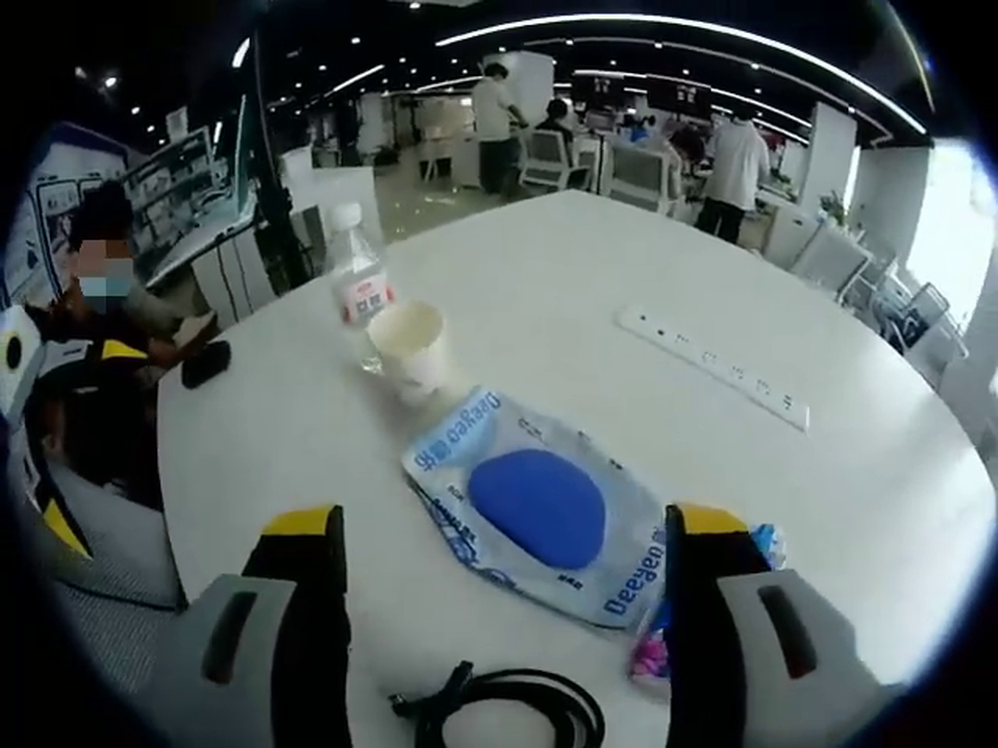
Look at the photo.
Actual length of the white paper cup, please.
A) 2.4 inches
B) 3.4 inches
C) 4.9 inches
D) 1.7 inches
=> B
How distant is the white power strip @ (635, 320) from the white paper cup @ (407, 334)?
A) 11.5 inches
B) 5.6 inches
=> A
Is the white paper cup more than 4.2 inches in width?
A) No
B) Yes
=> A
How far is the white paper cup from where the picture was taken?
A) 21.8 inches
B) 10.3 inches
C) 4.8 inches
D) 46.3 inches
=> B
